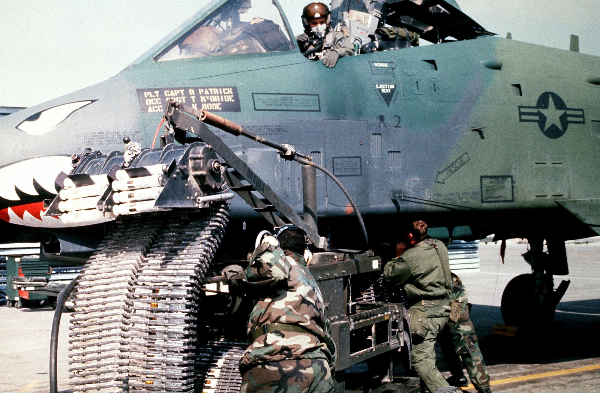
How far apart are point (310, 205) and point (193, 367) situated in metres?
1.93

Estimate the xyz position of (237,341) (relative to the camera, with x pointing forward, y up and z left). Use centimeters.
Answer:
(496, -117, 51)

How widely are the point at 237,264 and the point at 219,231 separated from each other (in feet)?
3.82

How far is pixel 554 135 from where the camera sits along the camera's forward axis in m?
7.60

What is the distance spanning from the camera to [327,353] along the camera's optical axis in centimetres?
413

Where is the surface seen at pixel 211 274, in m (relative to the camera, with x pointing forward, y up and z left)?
(5.10, -0.65, 0.74)

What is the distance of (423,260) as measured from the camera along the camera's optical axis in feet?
20.0

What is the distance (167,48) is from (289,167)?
5.61 feet

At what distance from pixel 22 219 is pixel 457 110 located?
470cm

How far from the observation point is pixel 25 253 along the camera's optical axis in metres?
15.8

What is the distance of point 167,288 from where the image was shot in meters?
4.14

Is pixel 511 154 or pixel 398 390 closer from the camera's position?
pixel 398 390

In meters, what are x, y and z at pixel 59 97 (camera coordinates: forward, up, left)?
(5.76, 0.93, 2.25)

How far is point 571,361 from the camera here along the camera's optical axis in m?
8.24

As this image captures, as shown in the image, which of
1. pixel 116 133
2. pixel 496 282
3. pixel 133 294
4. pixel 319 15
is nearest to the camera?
pixel 133 294

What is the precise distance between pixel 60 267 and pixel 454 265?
1302 centimetres

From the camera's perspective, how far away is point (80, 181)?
4.50 metres

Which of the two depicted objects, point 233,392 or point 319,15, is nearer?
point 233,392

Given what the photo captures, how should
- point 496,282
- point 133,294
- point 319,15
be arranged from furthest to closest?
1. point 496,282
2. point 319,15
3. point 133,294

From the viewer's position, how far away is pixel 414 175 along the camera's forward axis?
6723 millimetres

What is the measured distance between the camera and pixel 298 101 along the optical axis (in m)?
6.21

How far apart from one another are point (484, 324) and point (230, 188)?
7951 millimetres

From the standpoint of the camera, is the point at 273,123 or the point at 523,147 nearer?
the point at 273,123
